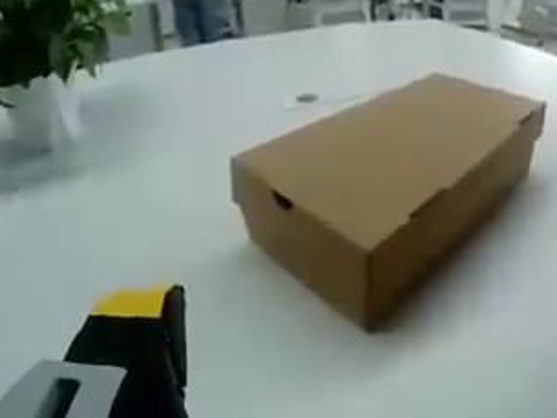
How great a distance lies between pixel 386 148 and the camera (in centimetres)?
30.6

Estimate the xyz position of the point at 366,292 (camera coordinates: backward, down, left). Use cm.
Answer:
(-24.4, 5.5, -5.4)

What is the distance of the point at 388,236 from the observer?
0.738 feet

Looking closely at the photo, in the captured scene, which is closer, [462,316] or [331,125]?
[462,316]

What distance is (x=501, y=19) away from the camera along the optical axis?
329.9 centimetres

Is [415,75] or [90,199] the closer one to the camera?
[90,199]

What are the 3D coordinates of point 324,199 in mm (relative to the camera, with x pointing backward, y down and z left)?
(-262, -6, -31)

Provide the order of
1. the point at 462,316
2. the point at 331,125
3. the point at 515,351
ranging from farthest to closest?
1. the point at 331,125
2. the point at 462,316
3. the point at 515,351

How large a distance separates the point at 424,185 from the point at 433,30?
1022 mm

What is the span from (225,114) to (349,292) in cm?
45.0

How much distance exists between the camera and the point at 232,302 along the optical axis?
31.8 centimetres

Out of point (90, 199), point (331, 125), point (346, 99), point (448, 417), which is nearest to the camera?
point (448, 417)

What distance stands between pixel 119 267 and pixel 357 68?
0.62 metres

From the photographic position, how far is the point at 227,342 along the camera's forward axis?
0.29m

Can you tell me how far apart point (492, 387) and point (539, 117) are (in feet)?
0.96

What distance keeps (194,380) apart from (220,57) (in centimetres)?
84.6

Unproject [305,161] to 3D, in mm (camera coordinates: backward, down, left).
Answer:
(-303, -37, -22)

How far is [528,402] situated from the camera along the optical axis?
7.66 inches

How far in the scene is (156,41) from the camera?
3007 millimetres

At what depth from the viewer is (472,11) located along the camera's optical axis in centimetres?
272.8

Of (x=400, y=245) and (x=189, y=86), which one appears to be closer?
(x=400, y=245)

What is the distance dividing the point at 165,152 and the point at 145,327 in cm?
47.8

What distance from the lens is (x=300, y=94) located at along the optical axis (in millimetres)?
671
